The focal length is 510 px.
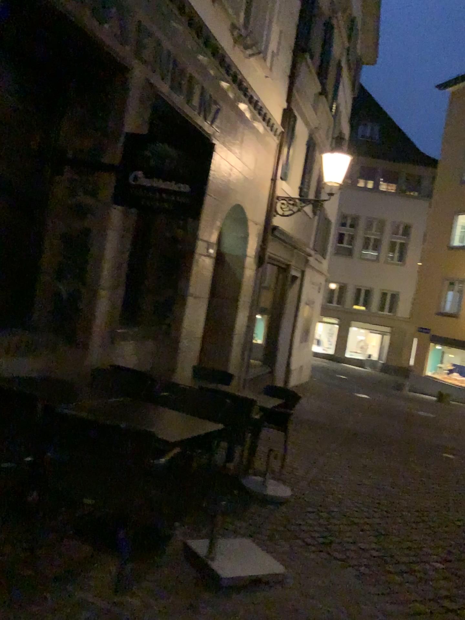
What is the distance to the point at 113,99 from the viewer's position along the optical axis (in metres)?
4.34

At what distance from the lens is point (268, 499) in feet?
13.6

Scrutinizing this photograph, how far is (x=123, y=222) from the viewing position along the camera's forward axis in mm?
4660

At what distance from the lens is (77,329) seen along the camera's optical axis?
14.6ft

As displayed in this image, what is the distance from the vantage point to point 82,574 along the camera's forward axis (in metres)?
2.46

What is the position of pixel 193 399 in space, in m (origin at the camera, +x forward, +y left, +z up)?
(4.20, 0.31, -0.79)

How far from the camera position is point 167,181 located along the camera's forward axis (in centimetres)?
405

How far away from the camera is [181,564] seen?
2783 mm

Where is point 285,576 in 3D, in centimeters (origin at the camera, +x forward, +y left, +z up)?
(286, -30, -152)

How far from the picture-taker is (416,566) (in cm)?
328

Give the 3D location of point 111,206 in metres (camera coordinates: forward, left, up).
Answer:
(4.46, 1.05, 0.85)

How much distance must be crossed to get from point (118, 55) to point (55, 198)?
1.28 meters

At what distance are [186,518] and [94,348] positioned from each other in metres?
1.70

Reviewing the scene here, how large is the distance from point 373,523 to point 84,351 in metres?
2.71

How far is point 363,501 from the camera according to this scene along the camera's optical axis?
4480 mm

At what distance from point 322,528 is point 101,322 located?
7.99ft
